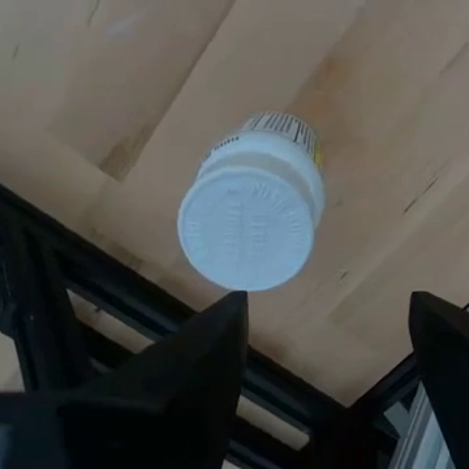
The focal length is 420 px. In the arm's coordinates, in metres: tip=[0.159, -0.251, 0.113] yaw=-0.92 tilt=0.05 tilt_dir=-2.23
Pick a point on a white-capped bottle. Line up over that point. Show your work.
White-capped bottle: pixel (254, 216)
Spot straight below the gripper: (312, 181)
Gap right in the image ≈ -0.023 m
Gap up in the image ≈ 0.013 m, after correcting for the viewing angle (in raw pixels, the point is below the landing spot)
Image right, in the arm's axes = (cos(yaw), sin(yaw)) = (cos(-0.92), sin(-0.92)) = (0.606, -0.796)
Image up, in the arm's axes = (-sin(yaw), cos(yaw)) = (0.796, 0.606)
Move = gap right · image right + gap up · image up = -0.023 · (0.606, -0.796) + 0.013 · (0.796, 0.606) = (-0.004, 0.026) m
New position = tip + move = (0.159, -0.251) + (-0.004, 0.026) = (0.155, -0.225) m
Length of the move = √((-0.004)² + 0.026²) = 0.026 m
Lined up before the move (within 0.02 m)? 0.026 ≥ 0.02, so no
